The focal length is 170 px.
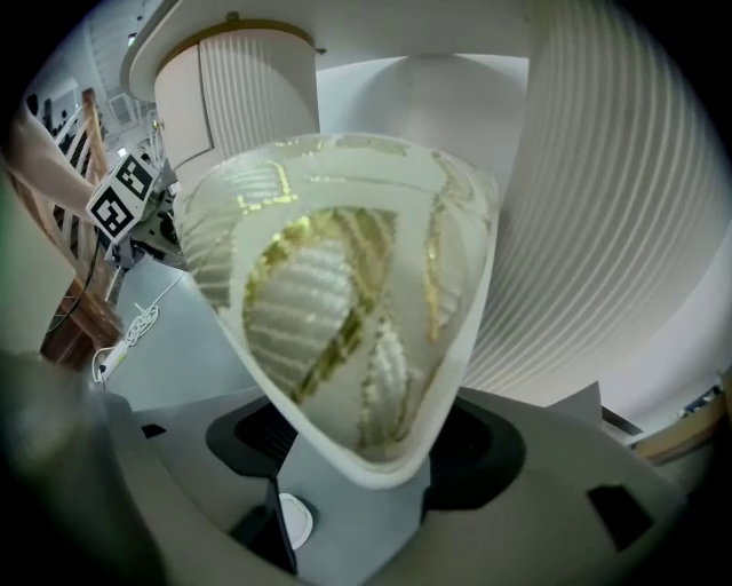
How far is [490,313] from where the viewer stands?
0.398m

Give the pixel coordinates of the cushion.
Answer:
[344, 287]
